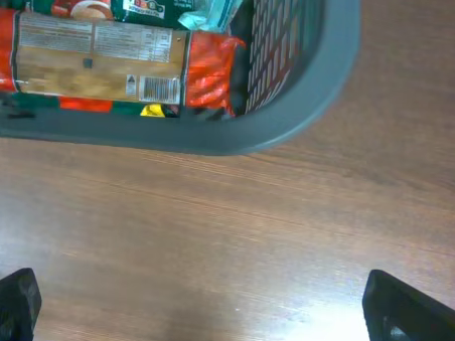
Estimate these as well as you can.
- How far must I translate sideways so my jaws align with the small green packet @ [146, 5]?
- My estimate is 6.4 centimeters left.
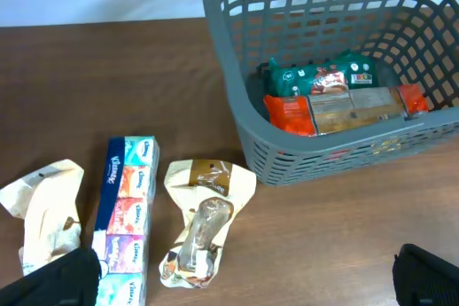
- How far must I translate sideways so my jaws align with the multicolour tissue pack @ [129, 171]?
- My estimate is 19.8 centimeters left.
